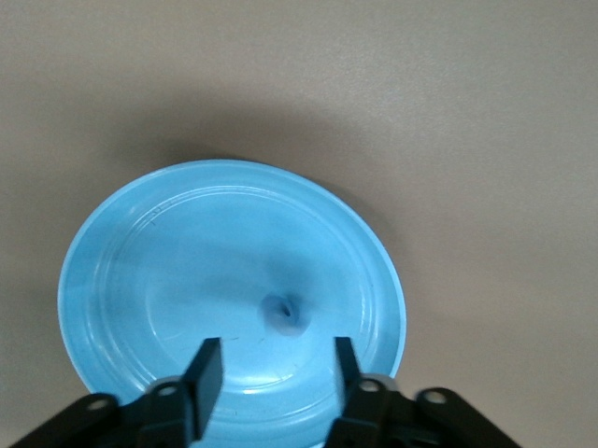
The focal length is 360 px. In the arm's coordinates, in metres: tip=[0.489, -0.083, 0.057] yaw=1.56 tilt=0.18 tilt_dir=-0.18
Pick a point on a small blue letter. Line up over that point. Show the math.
Small blue letter: at (284, 313)
Spot straight below the gripper: (284, 297)
Error right in the image ≈ -0.001 m
Error up in the image ≈ -0.011 m
Image right, in the arm's axes = (cos(yaw), sin(yaw)) = (cos(1.56), sin(1.56)) = (0.011, 1.000)
Image up, in the arm's axes = (-sin(yaw), cos(yaw)) = (-1.000, 0.011)
Move = error right × image right + error up × image up = -0.001 × (0.011, 1.000) + (-0.011) × (-1.000, 0.011) = (0.011, -0.001) m
Goal = tip + move = (0.489, -0.083) + (0.011, -0.001) = (0.500, -0.084) m
Length of the move = √(0.011² + (-0.001)²) = 0.011 m
Lined up to begin with (within 0.02 m)? 0.011 < 0.02, so yes
